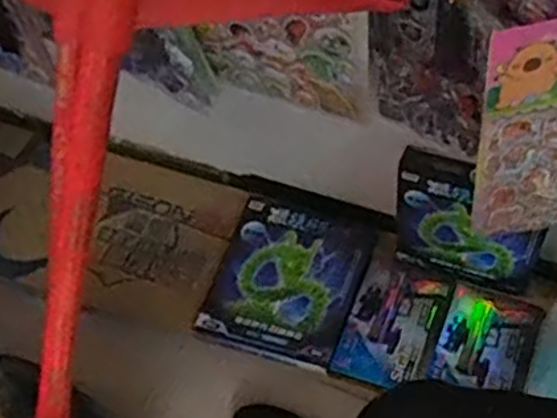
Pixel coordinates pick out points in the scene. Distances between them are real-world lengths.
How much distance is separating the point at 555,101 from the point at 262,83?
316mm

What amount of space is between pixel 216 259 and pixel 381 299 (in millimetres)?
250

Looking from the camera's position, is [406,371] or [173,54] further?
[406,371]

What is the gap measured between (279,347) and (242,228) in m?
0.19

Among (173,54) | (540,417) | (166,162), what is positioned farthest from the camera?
(166,162)

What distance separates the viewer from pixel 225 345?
99.5 cm

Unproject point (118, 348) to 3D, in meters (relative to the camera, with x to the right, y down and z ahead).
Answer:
(-0.209, 0.192, 1.054)

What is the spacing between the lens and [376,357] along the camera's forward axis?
0.93 m

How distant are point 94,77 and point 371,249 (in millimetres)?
632

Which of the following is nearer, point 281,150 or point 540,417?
point 540,417

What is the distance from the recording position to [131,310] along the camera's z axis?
1076 mm

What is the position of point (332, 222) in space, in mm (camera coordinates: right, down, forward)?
(80, 21, 1067)

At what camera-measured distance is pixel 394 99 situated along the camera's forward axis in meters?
0.69

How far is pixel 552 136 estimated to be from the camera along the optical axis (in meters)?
0.56

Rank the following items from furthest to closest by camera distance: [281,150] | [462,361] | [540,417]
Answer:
1. [281,150]
2. [462,361]
3. [540,417]

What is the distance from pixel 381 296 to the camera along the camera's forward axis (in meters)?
0.96

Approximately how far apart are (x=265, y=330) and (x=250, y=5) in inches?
23.13

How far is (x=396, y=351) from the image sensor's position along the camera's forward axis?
3.056 ft

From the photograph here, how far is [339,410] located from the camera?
37.82 inches

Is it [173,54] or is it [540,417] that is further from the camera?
[173,54]

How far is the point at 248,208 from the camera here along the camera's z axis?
1.08 m

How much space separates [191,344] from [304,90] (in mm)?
455

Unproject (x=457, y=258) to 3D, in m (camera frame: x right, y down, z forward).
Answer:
(0.238, 0.065, 0.966)
